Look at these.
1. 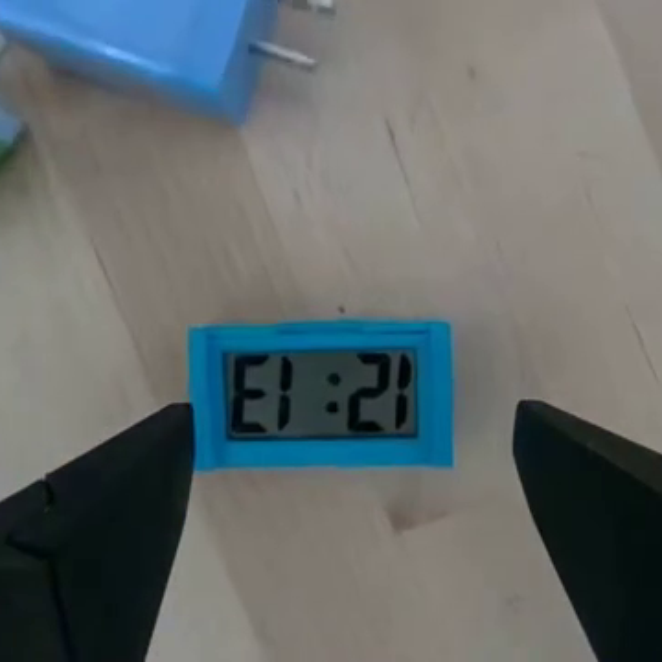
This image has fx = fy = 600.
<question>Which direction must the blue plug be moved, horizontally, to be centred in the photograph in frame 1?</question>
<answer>right</answer>
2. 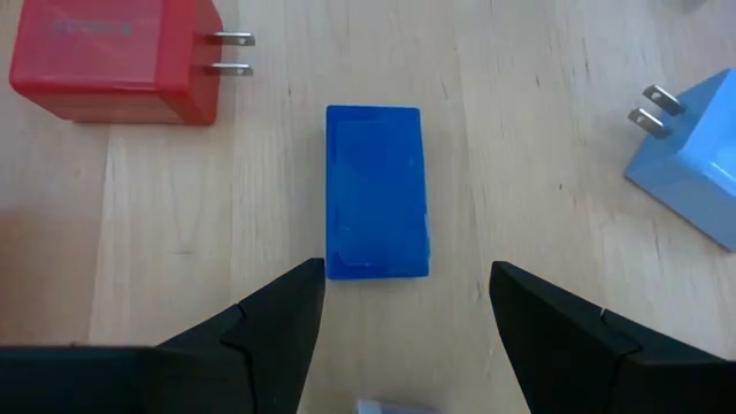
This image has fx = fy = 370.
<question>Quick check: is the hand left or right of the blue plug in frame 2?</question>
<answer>left</answer>
